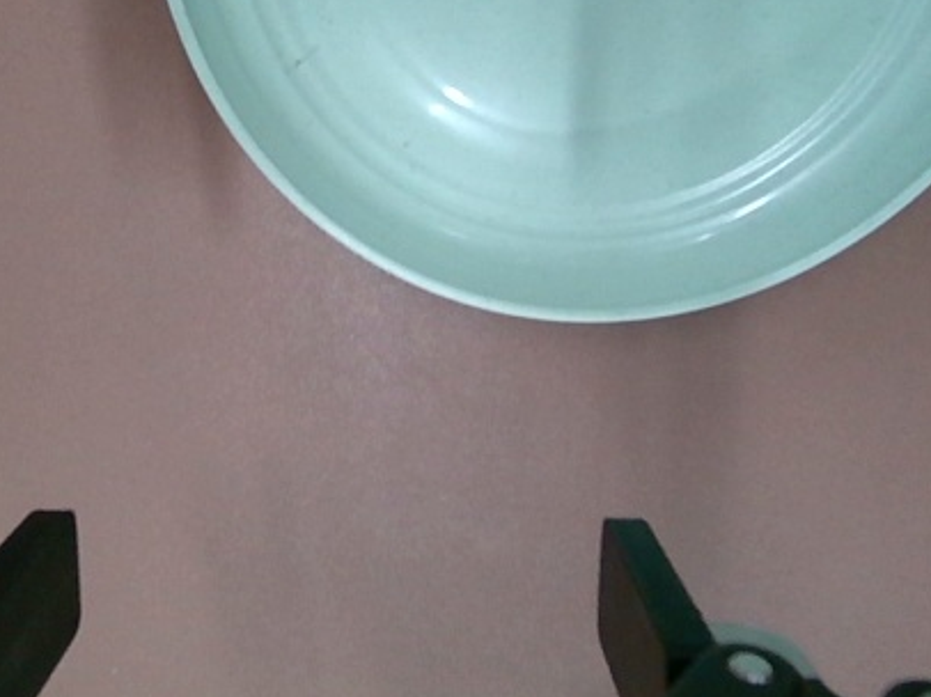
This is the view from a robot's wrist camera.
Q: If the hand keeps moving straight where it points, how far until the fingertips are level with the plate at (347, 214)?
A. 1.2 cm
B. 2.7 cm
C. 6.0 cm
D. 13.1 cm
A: C. 6.0 cm
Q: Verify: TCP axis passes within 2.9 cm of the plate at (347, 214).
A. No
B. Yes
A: A. No
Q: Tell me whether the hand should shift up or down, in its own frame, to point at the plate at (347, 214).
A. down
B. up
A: B. up
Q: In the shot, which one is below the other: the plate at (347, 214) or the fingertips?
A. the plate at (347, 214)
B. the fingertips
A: B. the fingertips
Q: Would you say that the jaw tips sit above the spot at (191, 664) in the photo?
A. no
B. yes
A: B. yes
